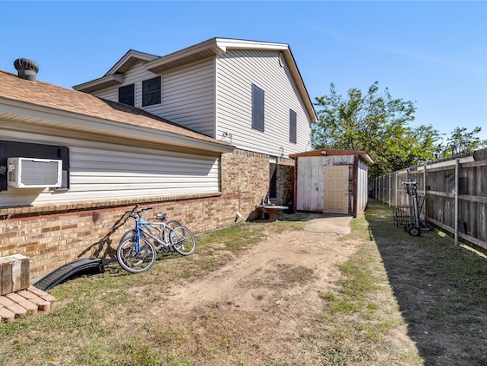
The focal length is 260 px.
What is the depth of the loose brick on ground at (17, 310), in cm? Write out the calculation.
Edge pixels: (7, 305), (25, 315)
True size ≈ 23.7 cm
Apparent size = √((25 − 7)² + (315 − 305)²) = 21 px
Depth = focal length × true size / apparent size = 260 × 23.7 / 21 = 293.4 cm
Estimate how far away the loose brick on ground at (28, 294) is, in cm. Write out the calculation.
Edge pixels: (18, 291), (35, 298)
True size ≈ 24.0 cm
Apparent size = √((35 − 18)² + (298 − 291)²) = 18 px
Depth = focal length × true size / apparent size = 260 × 24.0 / 18 = 346.7 cm
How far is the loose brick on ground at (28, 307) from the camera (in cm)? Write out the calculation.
Edge pixels: (18, 300), (36, 313)
True size ≈ 27.8 cm
Apparent size = √((36 − 18)² + (313 − 300)²) = 22 px
Depth = focal length × true size / apparent size = 260 × 27.8 / 22 = 328.5 cm
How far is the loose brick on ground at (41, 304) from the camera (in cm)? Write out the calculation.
Edge pixels: (29, 299), (50, 308)
True size ≈ 28.0 cm
Apparent size = √((50 − 29)² + (308 − 299)²) = 23 px
Depth = focal length × true size / apparent size = 260 × 28.0 / 23 = 316.5 cm
